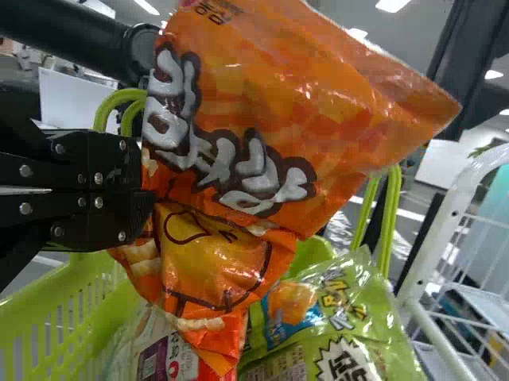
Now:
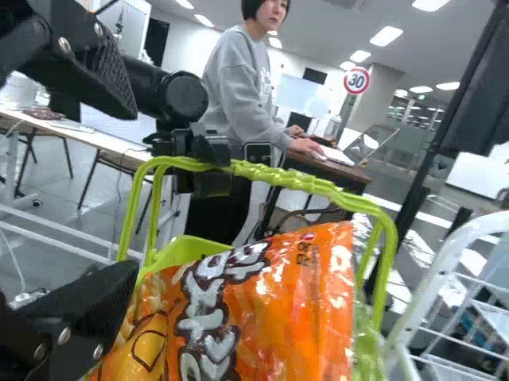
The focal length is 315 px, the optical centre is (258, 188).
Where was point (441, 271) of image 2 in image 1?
[453, 213]
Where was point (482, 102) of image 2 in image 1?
[450, 89]
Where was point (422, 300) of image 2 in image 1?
[434, 247]
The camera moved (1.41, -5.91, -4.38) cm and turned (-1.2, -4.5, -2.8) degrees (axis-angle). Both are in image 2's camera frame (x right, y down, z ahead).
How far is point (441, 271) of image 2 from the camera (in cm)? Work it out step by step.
Match in image 1: (453, 213)
Lens distortion: small
With the camera's turn undone = (453, 213) rotated by (1.2, 4.5, 2.8) degrees = (487, 218)
Parallax in y = 218 - 271 = -53 px
Pixels from centre = 218 - 188 = 30 px
Depth = (focal length * move down - pixels from centre * move ahead) / parallax = (315 * (-5.91) - 30 * (-4.38)) / (-53) = (-1861.65 - (-131.4)) / (-53) = -1730.25 / (-53) = 32.6 cm
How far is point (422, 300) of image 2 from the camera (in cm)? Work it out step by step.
Match in image 1: (434, 247)
Lens distortion: small
With the camera's turn undone = (434, 247) rotated by (1.2, 4.5, 2.8) degrees = (464, 252)
Parallax in y = 252 - 300 = -48 px
Pixels from centre = 252 - 188 = 64 px
Depth = (focal length * move down - pixels from centre * move ahead) / parallax = (315 * (-5.91) - 64 * (-4.38)) / (-48) = (-1861.65 - (-280.32)) / (-48) = -1581.33 / (-48) = 32.9 cm
